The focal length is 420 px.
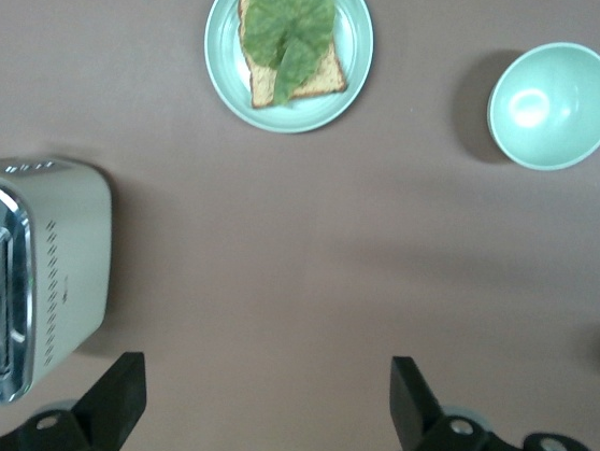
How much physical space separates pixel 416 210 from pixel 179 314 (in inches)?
14.33

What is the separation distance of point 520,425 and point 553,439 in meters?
0.62

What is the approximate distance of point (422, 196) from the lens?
0.54m

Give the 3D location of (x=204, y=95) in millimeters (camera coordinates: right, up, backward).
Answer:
(-122, 166, -528)

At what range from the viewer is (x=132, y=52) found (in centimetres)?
51.9

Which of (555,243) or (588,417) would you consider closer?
(555,243)

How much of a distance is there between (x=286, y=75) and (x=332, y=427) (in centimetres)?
50.6

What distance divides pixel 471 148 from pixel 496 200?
7.6 cm

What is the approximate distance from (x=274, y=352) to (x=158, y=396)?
198 millimetres

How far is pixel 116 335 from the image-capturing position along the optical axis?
0.61 meters

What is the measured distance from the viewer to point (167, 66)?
1.710 feet

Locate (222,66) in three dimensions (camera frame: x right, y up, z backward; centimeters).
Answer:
(-9.5, 19.4, -50.4)

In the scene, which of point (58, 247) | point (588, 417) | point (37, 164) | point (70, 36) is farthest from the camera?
point (588, 417)

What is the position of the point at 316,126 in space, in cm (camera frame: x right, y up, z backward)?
(2.0, 11.9, -50.1)

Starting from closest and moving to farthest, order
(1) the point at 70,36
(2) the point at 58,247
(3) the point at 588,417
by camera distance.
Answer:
(2) the point at 58,247 → (1) the point at 70,36 → (3) the point at 588,417

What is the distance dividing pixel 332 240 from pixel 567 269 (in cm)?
31.3

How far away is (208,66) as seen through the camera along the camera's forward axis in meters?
0.49

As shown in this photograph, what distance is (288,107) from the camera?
52.3cm

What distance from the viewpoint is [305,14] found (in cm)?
47.1

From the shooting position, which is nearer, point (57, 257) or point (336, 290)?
point (57, 257)

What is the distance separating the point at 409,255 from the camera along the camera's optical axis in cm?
56.1

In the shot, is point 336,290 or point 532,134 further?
point 336,290

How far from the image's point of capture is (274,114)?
521mm
